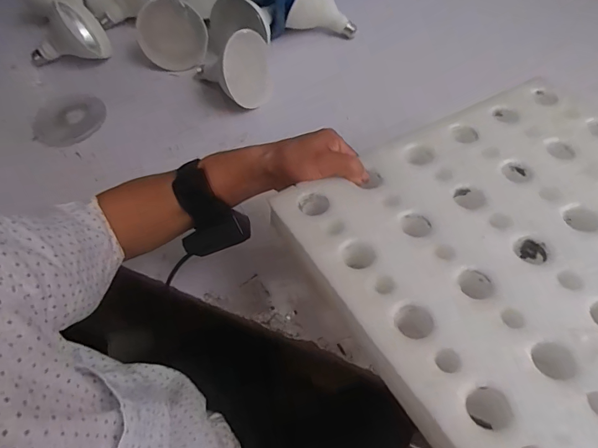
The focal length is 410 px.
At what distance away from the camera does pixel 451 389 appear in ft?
0.864

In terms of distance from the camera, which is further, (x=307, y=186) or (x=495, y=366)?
(x=307, y=186)

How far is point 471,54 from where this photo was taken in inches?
38.33

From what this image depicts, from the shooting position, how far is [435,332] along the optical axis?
29.1 cm

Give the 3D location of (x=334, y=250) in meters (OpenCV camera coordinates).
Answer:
(0.030, 0.022, 0.344)

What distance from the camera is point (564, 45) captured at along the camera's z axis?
36.53 inches

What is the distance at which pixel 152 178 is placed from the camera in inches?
17.16

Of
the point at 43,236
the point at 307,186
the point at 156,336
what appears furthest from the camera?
the point at 156,336

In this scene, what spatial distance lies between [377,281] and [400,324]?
39 mm

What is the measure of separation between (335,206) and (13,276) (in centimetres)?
24.9

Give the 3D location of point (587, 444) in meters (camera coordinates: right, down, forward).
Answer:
(0.169, 0.130, 0.240)

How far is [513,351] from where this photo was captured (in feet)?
0.915

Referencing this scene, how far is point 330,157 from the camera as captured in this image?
1.291ft

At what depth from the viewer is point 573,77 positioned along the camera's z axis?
0.929 meters

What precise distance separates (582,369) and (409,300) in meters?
0.117

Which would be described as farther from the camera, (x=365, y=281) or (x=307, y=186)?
(x=307, y=186)

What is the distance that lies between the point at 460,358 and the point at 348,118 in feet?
2.773

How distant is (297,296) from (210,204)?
184mm

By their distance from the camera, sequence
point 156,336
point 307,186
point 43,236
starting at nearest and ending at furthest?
point 43,236 < point 307,186 < point 156,336

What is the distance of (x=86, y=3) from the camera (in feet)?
2.513

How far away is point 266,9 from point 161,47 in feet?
0.665

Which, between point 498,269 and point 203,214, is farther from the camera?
point 203,214

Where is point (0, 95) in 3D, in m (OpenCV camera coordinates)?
(-0.536, -0.230, 0.736)
